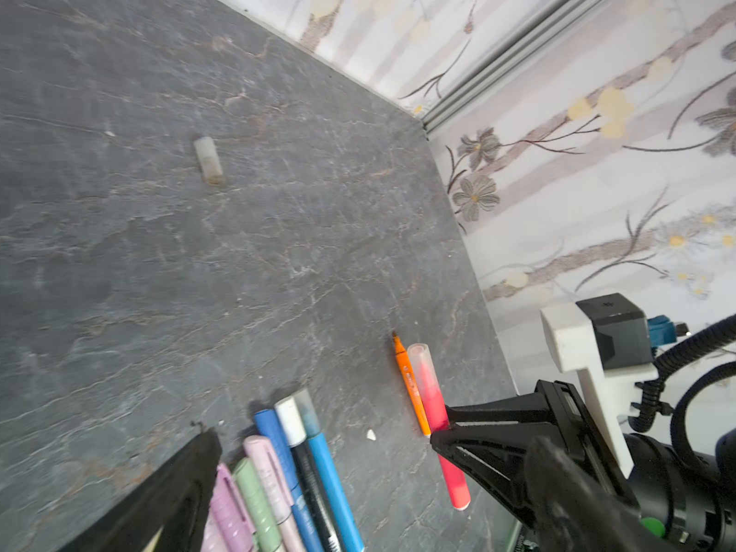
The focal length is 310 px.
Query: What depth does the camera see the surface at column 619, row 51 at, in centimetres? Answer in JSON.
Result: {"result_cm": 54.7}
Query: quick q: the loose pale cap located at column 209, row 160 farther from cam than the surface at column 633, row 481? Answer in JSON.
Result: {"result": true}
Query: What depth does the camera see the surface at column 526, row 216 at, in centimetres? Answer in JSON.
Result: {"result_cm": 66.7}
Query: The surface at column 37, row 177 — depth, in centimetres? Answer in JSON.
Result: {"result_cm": 18.3}
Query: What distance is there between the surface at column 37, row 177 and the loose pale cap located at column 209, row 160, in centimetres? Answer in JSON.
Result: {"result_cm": 10.5}
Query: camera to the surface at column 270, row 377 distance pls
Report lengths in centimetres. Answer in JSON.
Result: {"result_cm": 25.2}
